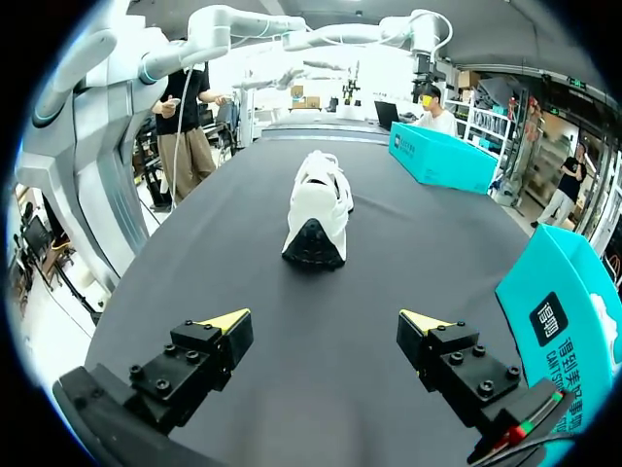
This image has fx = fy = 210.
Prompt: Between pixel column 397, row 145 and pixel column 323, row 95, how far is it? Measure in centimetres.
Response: 396.6 centimeters.

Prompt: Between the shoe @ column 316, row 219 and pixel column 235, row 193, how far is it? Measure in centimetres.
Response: 31.5 centimeters.

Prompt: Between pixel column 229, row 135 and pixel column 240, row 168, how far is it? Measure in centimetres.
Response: 196.5 centimeters.

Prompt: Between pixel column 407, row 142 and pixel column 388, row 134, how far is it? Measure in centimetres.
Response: 82.0 centimeters.

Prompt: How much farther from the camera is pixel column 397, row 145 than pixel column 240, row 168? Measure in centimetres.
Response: 12.4 centimeters.

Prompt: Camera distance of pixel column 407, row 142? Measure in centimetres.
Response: 61.2 centimeters.

